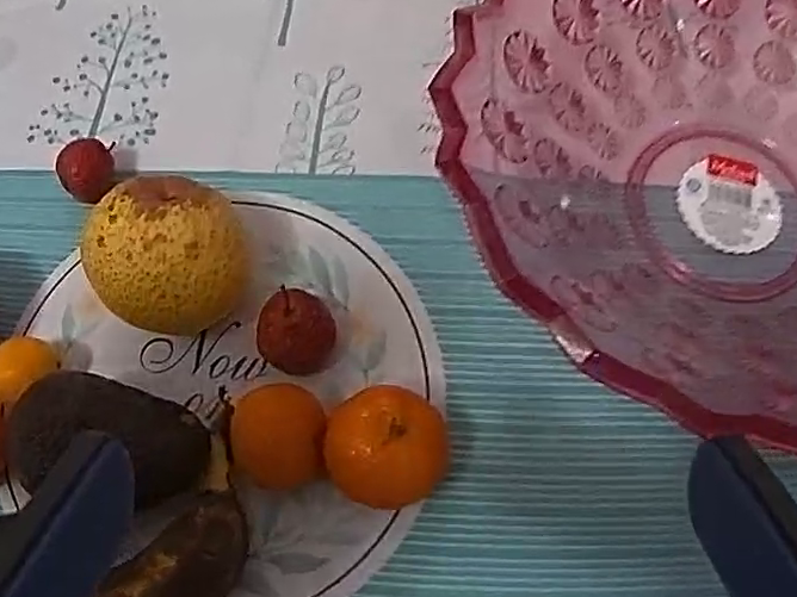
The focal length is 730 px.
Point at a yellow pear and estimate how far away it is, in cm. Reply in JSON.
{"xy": [161, 255], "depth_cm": 26.2}
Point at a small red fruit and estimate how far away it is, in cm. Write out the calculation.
Location: (296, 329)
Edge pixels: (255, 325), (337, 339)
Apparent span = √((337 − 255)² + (339 − 325)²) = 83 px
Actual span ≈ 3.3 cm
Distance from the camera = focal length × actual span / apparent span = 730 × 3.3 / 83 = 29.0 cm
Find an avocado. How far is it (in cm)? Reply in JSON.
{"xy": [73, 411], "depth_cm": 23.8}
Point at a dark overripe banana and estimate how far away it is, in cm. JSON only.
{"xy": [159, 577], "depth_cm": 22.4}
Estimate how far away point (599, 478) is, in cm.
26.4
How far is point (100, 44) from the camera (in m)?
0.403
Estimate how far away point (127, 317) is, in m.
0.276
